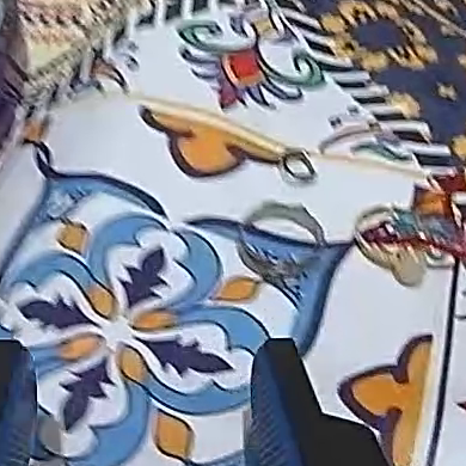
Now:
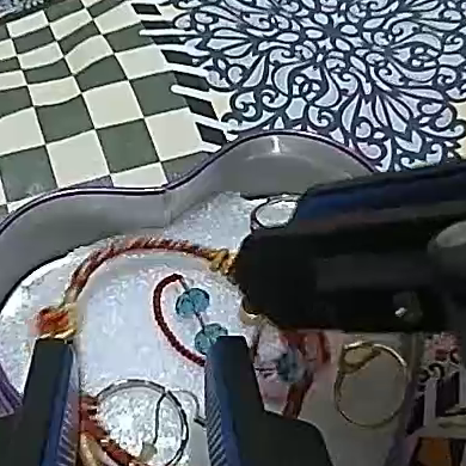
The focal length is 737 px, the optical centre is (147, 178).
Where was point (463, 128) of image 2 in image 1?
out of view
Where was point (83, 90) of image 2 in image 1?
out of view
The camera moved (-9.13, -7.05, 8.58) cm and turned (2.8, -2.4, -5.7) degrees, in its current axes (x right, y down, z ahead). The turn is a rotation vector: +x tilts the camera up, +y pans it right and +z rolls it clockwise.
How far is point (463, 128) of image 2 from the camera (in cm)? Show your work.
In image 1: out of view, so can't triangulate
Depth ~ 21.1 cm
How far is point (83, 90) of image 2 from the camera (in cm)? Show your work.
In image 1: out of view, so can't triangulate
Depth ~ 22.0 cm
